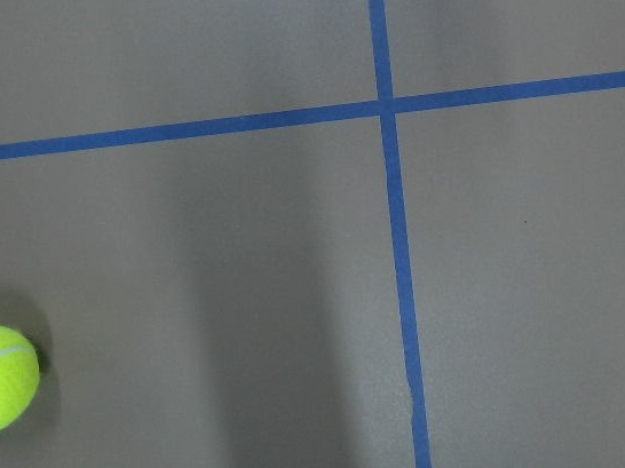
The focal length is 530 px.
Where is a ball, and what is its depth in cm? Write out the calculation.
Pixel: (5, 377)
Endpoints: (13, 328), (13, 422)
Span in the image = 422 - 328 = 94 px
Actual span ~ 5.7 cm
Depth = focal length * actual span / span in the image = 530 * 5.7 / 94 = 32.1 cm
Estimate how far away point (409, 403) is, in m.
0.351
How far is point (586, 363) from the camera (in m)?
0.343
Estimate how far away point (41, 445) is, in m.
0.366
